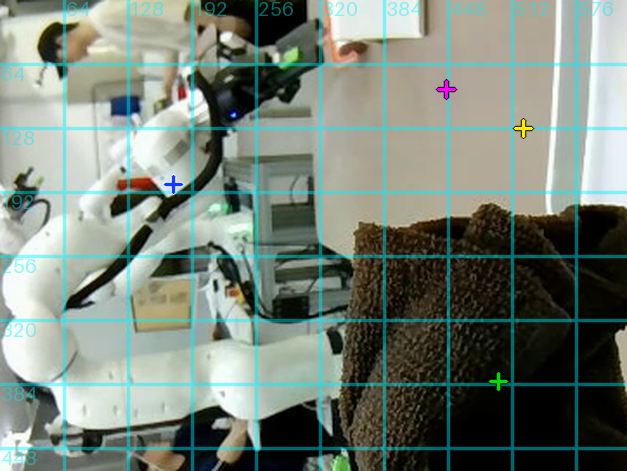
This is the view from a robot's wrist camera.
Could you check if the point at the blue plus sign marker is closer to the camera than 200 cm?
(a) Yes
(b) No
a
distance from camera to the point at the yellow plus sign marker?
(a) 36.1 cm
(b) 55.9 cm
b
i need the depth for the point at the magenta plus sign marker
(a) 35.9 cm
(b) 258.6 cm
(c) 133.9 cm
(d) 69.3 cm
d
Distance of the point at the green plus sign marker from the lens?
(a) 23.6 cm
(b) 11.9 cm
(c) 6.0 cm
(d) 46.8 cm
b
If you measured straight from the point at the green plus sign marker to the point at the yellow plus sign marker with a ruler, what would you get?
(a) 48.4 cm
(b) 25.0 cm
a
